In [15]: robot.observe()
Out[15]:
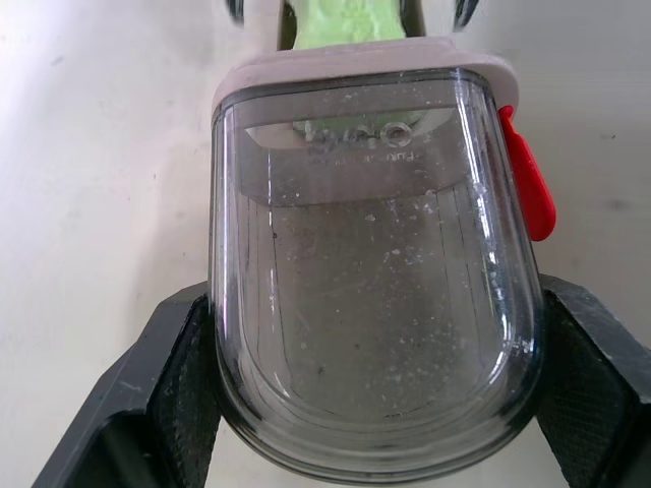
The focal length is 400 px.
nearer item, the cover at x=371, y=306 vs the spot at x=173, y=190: the cover at x=371, y=306
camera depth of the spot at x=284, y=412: 7.1 cm
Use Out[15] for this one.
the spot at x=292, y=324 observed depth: 7.6 cm
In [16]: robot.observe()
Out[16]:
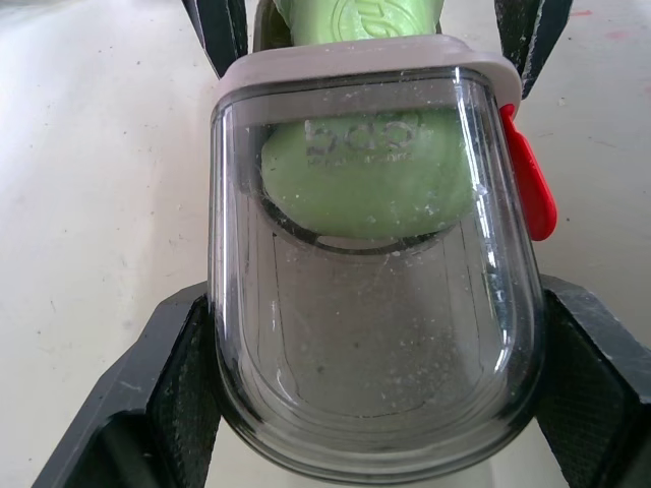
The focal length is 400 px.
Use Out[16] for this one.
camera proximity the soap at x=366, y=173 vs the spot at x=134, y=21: the soap at x=366, y=173
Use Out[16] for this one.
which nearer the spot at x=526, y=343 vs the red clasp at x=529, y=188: the spot at x=526, y=343
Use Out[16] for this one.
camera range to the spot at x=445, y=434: 6.8 cm
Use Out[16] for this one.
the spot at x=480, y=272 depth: 7.2 cm
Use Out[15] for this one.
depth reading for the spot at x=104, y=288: 13.5 cm
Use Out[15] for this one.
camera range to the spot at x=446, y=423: 6.9 cm
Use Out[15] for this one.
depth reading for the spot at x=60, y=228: 14.8 cm
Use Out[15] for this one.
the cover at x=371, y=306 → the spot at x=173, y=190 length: 10.2 cm
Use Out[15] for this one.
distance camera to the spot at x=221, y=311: 7.7 cm
